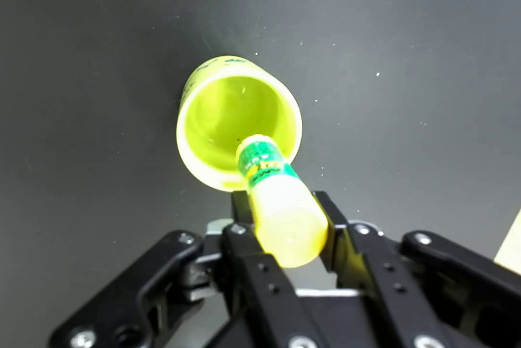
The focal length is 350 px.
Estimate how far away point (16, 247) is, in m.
0.379
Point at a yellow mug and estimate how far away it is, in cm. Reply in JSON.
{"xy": [238, 105], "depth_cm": 32.2}
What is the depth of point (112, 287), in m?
0.096
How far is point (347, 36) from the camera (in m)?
0.307
